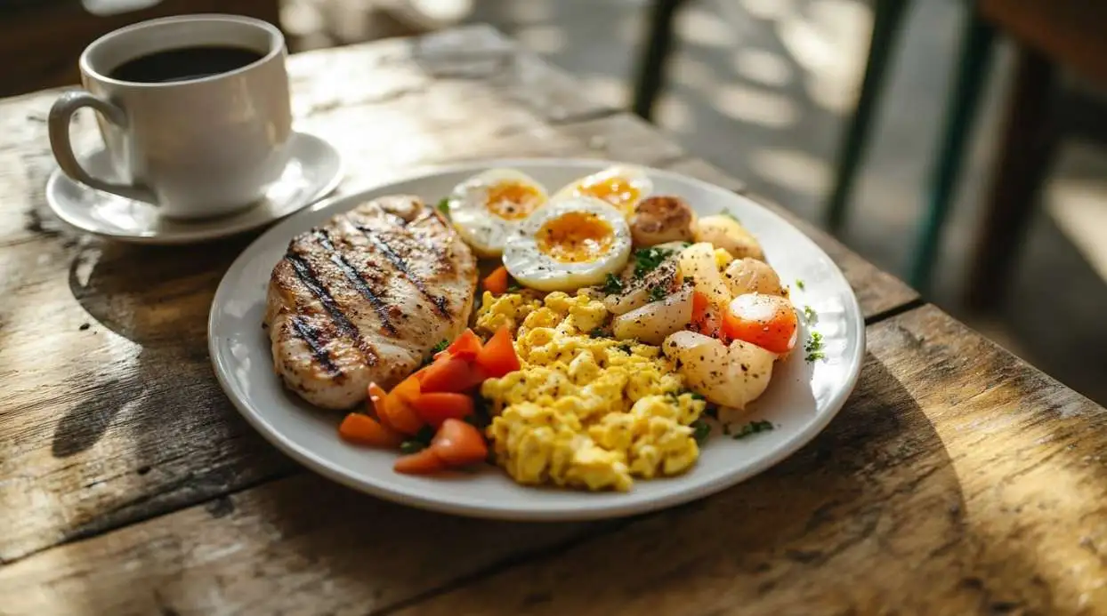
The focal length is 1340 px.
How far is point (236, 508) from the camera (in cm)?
51.9
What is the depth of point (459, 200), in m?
0.664
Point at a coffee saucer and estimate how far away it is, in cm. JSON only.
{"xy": [162, 230], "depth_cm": 66.0}
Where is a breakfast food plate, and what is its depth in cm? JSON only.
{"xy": [536, 327], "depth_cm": 58.1}
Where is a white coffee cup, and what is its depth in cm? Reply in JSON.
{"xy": [184, 116], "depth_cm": 63.0}
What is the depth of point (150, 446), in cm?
54.6
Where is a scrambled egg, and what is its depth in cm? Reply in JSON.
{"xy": [585, 398], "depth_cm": 52.6}
